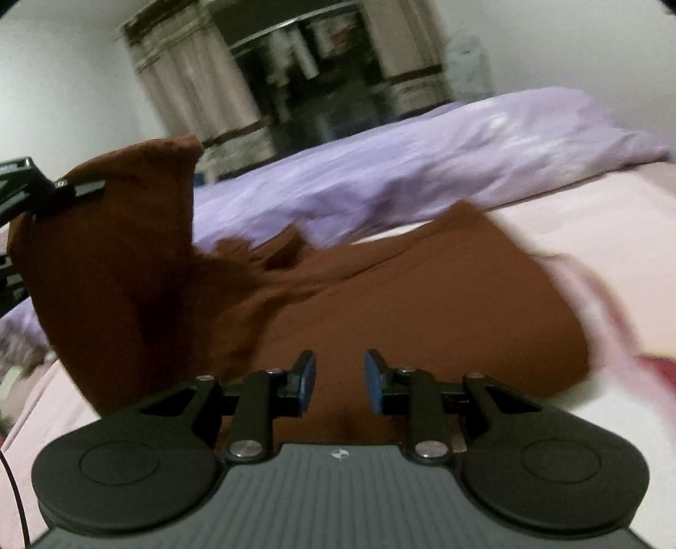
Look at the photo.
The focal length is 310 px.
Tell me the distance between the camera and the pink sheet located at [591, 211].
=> About 0.31 metres
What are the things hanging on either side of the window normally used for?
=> Curtains are normally used to block light and give privacy.
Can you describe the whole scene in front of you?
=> A brown piece of fabric is spread over a bed with pale bedding, and part of it is lifted up on the left by a dark gripper. A light purple cover lies crumpled behind it. In the background there are white walls and a dark window with beige curtains.
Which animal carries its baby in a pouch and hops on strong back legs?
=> A kangaroo does.
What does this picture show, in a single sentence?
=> It shows a brown cloth on a bed, partly held up by a gripper on the left, with another gripper's black jaws in the foreground.
